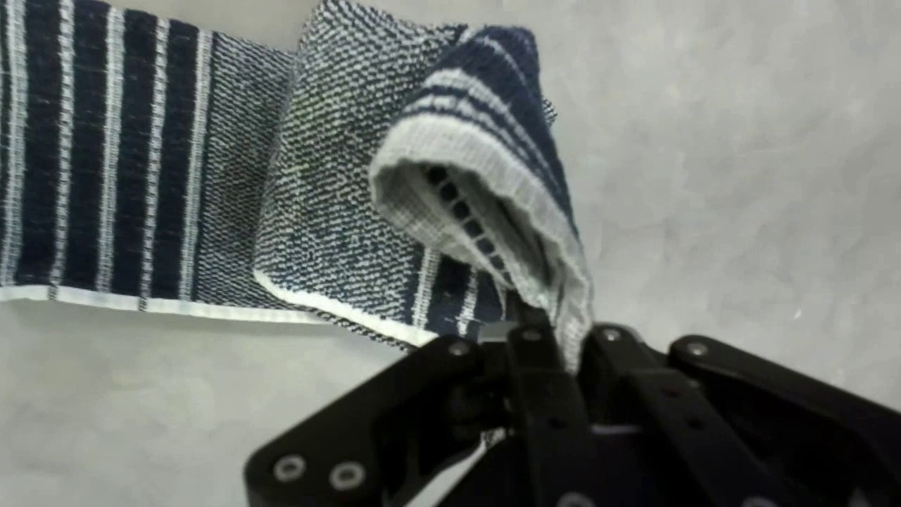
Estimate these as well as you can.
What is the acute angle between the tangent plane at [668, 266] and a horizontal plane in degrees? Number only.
0
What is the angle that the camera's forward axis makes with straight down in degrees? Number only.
26
